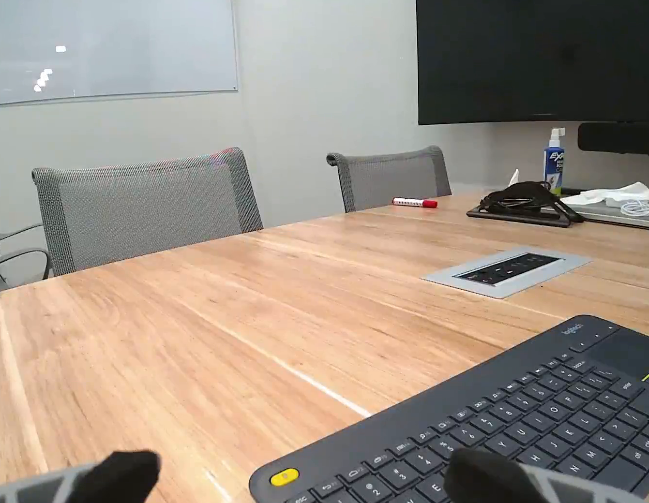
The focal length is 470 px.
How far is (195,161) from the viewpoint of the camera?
3.443 ft

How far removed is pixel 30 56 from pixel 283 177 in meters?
1.40

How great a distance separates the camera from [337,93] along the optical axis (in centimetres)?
219.3

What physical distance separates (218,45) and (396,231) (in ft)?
7.37

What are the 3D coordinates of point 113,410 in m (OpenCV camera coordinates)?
(-0.160, 0.116, 0.330)

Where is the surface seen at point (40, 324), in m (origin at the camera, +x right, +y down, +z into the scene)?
(-0.338, 0.079, 0.524)

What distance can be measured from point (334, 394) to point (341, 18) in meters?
2.06

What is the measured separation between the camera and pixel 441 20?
60.72 inches

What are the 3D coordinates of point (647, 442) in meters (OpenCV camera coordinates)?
(0.186, 0.104, 0.240)

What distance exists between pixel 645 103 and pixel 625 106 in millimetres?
51

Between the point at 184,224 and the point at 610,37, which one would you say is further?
the point at 610,37

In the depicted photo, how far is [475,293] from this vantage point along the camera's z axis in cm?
55.2

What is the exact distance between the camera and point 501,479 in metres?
0.09

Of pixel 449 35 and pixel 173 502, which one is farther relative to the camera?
pixel 449 35

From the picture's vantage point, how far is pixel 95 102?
7.817 feet

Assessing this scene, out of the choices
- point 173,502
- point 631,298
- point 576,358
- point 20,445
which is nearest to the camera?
point 173,502

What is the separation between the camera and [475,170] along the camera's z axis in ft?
5.58

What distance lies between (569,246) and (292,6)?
6.672 ft

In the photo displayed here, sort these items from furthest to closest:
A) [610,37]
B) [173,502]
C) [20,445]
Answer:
[610,37] > [20,445] > [173,502]

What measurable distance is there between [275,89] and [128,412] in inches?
96.18

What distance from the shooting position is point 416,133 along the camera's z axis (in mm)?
1884

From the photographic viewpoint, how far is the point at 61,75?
7.435 ft
